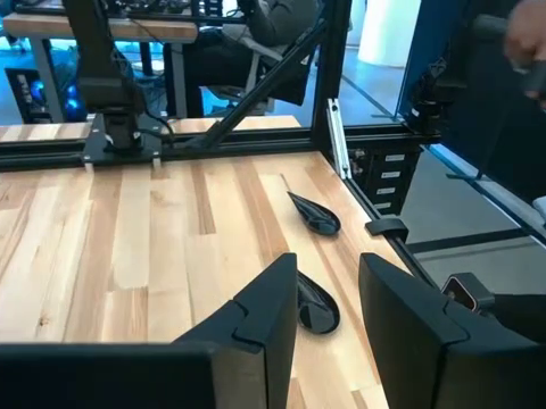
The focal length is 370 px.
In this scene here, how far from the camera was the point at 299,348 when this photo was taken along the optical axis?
1.209ft

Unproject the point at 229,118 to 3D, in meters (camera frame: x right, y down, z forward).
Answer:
(-0.078, -0.155, 0.675)

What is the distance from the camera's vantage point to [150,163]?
0.662 metres

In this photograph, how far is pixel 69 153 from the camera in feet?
2.110

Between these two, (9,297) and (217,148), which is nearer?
(9,297)

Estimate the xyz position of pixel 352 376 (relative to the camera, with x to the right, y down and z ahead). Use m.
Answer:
(0.076, 0.164, 0.344)

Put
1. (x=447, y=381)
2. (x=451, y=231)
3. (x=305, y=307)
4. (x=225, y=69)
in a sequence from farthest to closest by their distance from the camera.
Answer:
(x=225, y=69), (x=451, y=231), (x=305, y=307), (x=447, y=381)

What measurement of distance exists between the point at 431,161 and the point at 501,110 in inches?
22.11

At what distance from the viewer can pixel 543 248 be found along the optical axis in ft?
5.908

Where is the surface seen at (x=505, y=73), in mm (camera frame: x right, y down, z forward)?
(1339, -758, 2028)

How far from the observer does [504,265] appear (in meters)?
1.684

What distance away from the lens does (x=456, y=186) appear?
7.442 ft

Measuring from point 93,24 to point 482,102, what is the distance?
234.1 cm

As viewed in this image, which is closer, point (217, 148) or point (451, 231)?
point (217, 148)

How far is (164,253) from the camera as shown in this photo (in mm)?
475

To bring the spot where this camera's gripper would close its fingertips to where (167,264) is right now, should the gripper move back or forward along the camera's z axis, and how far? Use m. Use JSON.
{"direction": "forward", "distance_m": 0.351}

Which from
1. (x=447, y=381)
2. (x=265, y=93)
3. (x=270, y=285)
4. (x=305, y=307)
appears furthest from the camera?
(x=265, y=93)

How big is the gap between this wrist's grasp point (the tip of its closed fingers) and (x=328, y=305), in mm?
306

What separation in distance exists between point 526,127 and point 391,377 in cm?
239.2

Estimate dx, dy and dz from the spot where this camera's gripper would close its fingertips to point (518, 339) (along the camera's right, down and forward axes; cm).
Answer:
(2.4, 0.2, -5.0)

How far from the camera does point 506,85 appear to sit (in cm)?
204.0

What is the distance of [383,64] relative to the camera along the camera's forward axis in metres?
3.589

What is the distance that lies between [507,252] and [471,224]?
24.1 centimetres

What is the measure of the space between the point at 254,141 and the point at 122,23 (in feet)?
4.469

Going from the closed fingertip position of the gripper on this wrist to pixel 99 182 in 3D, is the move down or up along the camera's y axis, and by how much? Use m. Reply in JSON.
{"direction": "up", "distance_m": 0.055}

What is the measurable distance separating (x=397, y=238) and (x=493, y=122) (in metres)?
2.091
